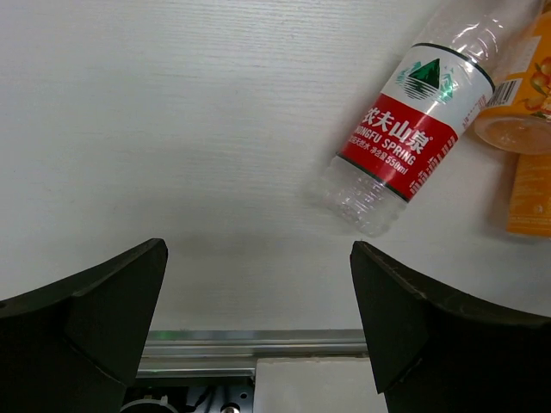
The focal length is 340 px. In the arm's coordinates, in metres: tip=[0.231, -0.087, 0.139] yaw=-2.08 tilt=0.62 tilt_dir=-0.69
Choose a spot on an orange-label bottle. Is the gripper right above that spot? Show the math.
Orange-label bottle: at (527, 77)
Spot straight below the gripper: (242, 187)
Offset right in the image ~ 0.189 m
Offset up in the image ~ 0.082 m
Image right, in the arm's axes = (cos(yaw), sin(yaw)) = (cos(-2.08), sin(-2.08)) = (-0.487, -0.873)
Image up, in the arm's axes = (-sin(yaw), cos(yaw)) = (0.873, -0.487)
Move = offset right * image right + offset up * image up = 0.189 * (-0.487, -0.873) + 0.082 * (0.873, -0.487) = (-0.020, -0.205) m
Target = tip + move = (0.231, -0.087) + (-0.020, -0.205) = (0.211, -0.292) m
Length of the move = sqrt((-0.020)**2 + (-0.205)**2) = 0.206 m
Lined up (within 0.02 m)? 0.206 >= 0.02, so no
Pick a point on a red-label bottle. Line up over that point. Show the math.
Red-label bottle: at (400, 138)
Spot straight below the gripper: (242, 187)
Offset right in the image ~ 0.104 m
Offset up in the image ~ 0.042 m
Image right, in the arm's axes = (cos(yaw), sin(yaw)) = (cos(-2.08), sin(-2.08)) = (-0.487, -0.873)
Image up, in the arm's axes = (-sin(yaw), cos(yaw)) = (0.873, -0.487)
Move = offset right * image right + offset up * image up = 0.104 * (-0.487, -0.873) + 0.042 * (0.873, -0.487) = (-0.014, -0.111) m
Target = tip + move = (0.231, -0.087) + (-0.014, -0.111) = (0.217, -0.198) m
Length of the move = sqrt((-0.014)**2 + (-0.111)**2) = 0.112 m
Lined up to begin with (within 0.02 m)? 0.112 >= 0.02, so no
